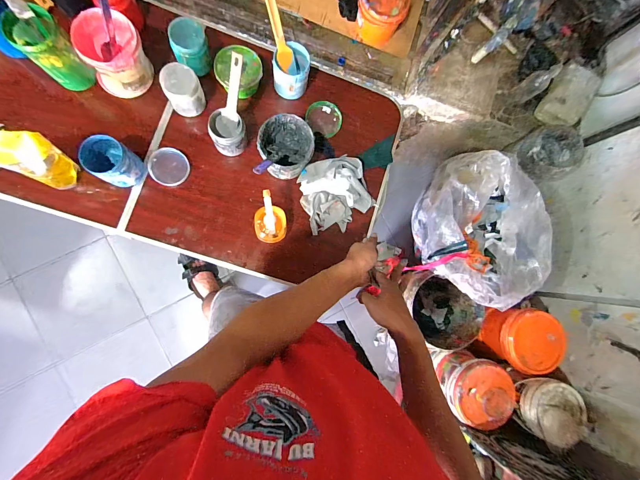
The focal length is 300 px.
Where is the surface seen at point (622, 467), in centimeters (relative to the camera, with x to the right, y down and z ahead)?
(89.4, 67.4, 89.6)

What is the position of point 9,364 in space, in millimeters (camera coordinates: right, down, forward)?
(-1479, 595, 1442)

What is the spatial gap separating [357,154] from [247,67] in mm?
356

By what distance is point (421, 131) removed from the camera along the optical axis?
5.378ft

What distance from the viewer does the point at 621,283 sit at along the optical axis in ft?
3.614

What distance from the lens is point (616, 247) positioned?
116.8cm

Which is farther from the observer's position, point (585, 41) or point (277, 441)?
point (585, 41)

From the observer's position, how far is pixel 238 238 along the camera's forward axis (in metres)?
0.783

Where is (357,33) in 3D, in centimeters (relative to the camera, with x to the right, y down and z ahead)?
(18.3, -101.7, 149.2)

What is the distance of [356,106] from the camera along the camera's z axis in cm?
83.8

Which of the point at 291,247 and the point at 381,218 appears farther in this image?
the point at 381,218

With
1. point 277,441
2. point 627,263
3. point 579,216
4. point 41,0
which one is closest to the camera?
point 277,441

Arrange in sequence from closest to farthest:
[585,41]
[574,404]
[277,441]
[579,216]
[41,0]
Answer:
[277,441] < [41,0] < [574,404] < [579,216] < [585,41]

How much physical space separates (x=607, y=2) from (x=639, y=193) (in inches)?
37.32

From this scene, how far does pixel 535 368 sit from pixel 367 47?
153.9cm

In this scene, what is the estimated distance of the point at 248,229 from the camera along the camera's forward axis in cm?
78.5

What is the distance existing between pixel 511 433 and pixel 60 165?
1.521m

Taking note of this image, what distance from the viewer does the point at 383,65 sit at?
4.752 feet

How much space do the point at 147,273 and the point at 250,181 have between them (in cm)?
85.2

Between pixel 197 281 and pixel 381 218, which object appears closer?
pixel 197 281

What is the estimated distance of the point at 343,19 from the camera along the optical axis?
1487mm

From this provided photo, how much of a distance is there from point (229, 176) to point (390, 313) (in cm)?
53.7

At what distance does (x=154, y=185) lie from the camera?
2.467 feet
